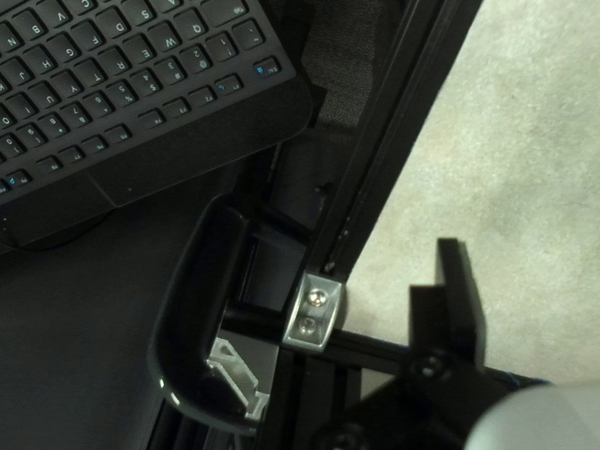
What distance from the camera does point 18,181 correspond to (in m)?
0.46

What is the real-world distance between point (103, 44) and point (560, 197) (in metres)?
0.29

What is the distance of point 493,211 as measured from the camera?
0.23 meters

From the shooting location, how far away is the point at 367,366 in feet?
0.89

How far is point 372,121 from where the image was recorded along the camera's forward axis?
0.22 meters

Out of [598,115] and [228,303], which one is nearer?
[598,115]

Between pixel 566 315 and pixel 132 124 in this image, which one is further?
pixel 132 124

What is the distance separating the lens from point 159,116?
1.332 feet

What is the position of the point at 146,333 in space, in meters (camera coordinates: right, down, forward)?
(-0.172, 0.125, 0.696)

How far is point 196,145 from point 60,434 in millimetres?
366

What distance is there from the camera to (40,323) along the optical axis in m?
0.69

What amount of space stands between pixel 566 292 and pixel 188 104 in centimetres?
26.4

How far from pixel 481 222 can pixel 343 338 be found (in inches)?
3.48

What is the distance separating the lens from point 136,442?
0.62 m

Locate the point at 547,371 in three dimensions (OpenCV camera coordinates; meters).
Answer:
(0.130, 0.077, 0.290)

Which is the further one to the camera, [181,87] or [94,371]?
[94,371]

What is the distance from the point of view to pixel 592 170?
0.22m

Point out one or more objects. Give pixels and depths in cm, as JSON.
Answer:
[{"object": "black keyboard", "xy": [60, 77], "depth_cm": 40.1}]
